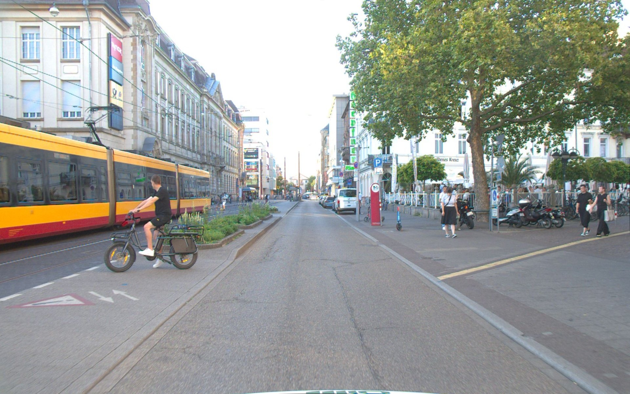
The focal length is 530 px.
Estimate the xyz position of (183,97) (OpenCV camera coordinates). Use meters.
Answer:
(-18.96, -12.78, 73.46)

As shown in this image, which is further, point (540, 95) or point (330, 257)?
point (540, 95)

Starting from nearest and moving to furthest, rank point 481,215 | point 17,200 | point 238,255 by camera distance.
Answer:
point 238,255 < point 17,200 < point 481,215

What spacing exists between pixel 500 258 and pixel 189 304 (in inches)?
312

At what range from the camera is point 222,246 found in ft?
46.0

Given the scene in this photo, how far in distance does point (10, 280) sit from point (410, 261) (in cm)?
863

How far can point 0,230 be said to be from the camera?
13.5 metres

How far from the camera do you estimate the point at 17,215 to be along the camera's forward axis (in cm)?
1426

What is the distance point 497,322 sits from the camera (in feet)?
21.7

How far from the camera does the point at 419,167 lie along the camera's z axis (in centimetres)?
3778

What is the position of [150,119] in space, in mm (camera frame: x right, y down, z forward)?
(-17920, -7481, 55803)

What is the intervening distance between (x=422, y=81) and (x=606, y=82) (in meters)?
7.29

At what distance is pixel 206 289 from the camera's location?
8971 mm

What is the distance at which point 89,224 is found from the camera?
1904cm

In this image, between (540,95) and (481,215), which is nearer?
(481,215)

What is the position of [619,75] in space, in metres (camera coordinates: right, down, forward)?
(11.95, -4.49, 21.16)

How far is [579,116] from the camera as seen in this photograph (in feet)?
96.7

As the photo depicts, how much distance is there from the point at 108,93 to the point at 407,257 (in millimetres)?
41130

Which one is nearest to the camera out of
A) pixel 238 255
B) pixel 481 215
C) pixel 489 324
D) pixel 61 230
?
pixel 489 324

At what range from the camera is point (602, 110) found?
24.2 meters

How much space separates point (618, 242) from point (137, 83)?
151 ft

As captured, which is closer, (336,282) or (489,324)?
(489,324)

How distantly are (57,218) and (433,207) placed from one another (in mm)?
24118
